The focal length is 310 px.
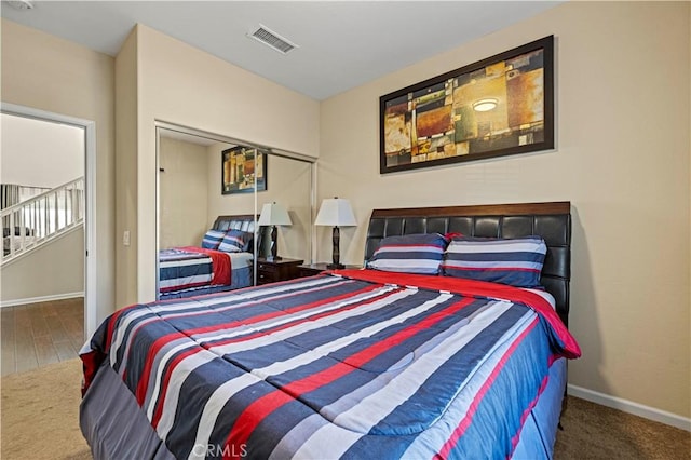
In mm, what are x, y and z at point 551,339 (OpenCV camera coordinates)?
(1017, 542, 1549)

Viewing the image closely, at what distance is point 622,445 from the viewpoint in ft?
5.64

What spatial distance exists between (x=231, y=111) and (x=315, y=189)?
1.38m

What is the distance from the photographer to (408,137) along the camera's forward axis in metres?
3.10

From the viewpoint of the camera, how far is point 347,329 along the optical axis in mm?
1272

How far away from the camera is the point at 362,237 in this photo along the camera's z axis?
3.58 m

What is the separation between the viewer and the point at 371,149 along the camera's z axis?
3465mm

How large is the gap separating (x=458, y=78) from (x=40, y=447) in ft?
12.5

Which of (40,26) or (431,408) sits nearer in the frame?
(431,408)

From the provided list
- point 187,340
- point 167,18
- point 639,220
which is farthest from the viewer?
point 167,18

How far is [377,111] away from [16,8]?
3006 mm

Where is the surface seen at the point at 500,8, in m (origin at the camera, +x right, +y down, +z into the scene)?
(1.15, -1.64, 2.31)

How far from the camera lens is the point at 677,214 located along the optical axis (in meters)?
1.88

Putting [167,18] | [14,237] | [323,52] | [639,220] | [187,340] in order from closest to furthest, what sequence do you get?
[187,340] < [639,220] < [167,18] < [323,52] < [14,237]

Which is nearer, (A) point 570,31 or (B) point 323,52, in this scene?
(A) point 570,31

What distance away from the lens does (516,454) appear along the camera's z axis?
1014 mm

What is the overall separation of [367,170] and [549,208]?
72.0 inches

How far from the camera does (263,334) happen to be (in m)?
1.21

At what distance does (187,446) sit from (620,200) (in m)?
2.66

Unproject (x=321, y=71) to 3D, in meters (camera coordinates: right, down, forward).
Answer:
(-0.26, -1.67, 3.30)

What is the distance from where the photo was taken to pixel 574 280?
2225 millimetres

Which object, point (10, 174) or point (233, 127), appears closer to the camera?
point (233, 127)

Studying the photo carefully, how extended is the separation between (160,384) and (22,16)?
318 centimetres
